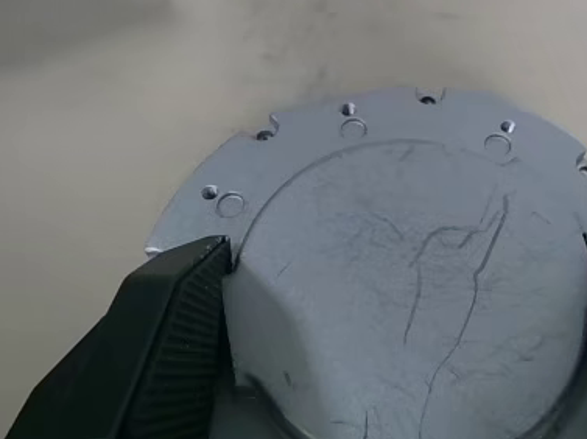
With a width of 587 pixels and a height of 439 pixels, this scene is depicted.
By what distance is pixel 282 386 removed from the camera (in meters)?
0.088

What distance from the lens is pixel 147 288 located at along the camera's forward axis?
0.251 ft

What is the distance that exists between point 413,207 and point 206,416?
0.043 metres

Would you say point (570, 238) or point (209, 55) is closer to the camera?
point (570, 238)

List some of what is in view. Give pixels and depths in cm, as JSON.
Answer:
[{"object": "lid", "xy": [411, 280], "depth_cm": 9.2}]

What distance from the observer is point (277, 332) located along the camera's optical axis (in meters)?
0.091

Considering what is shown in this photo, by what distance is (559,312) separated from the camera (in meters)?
0.089

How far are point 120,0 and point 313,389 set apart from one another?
13.1 centimetres

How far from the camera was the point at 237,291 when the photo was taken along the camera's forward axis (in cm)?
9.5

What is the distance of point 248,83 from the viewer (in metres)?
0.160

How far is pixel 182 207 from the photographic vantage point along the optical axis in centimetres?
10.5

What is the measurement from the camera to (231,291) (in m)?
0.095

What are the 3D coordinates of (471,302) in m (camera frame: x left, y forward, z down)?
(-0.026, 0.090, 0.012)

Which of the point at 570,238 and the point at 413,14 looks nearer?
the point at 570,238

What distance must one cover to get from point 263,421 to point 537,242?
0.049 m

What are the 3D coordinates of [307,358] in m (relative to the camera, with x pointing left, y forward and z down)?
(-0.002, 0.089, 0.020)
